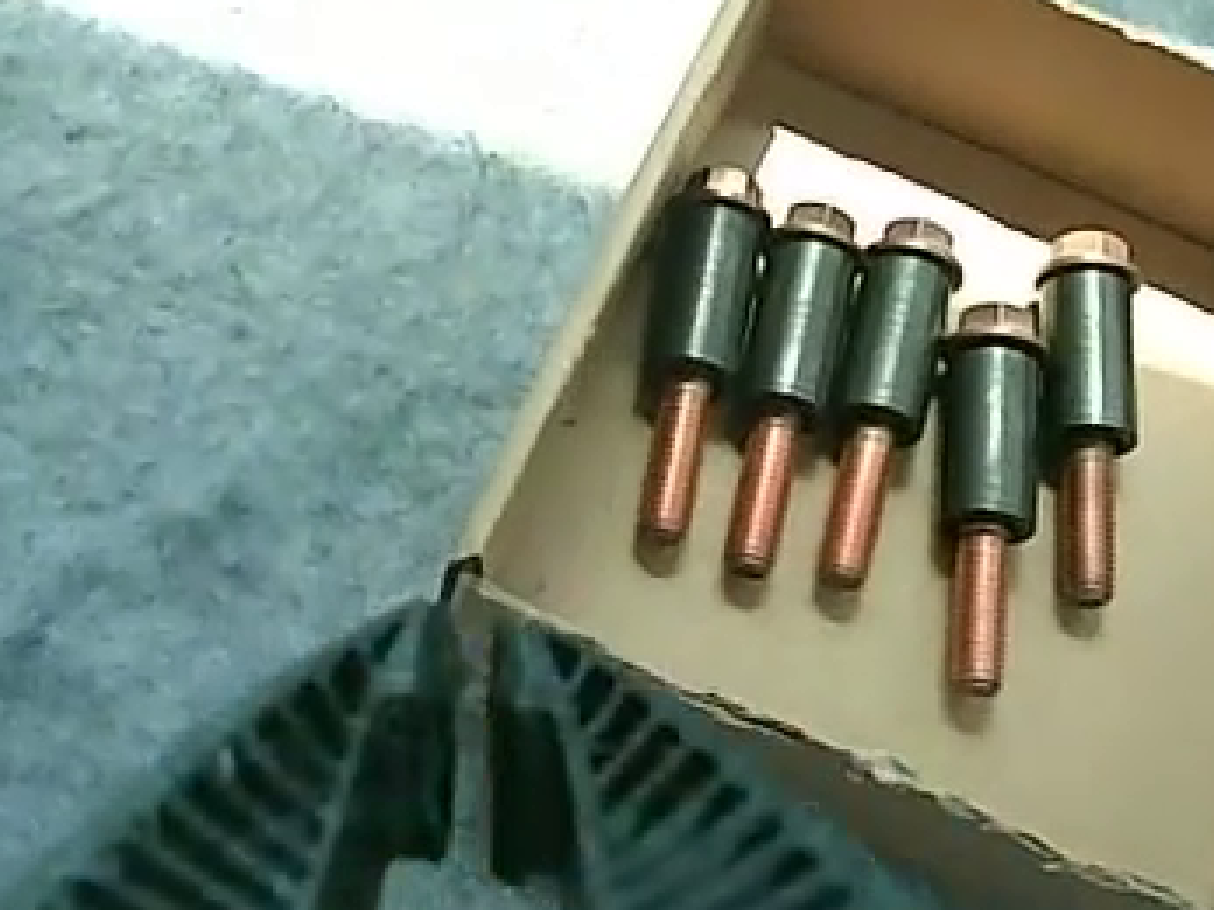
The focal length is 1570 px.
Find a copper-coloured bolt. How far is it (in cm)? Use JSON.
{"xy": [757, 498], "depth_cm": 28.7}
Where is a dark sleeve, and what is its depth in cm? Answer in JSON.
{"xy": [792, 320], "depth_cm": 29.6}
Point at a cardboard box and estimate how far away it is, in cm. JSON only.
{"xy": [1065, 92], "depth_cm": 31.9}
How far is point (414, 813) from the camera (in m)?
0.116
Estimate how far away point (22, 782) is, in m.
0.256
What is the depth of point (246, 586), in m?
0.276
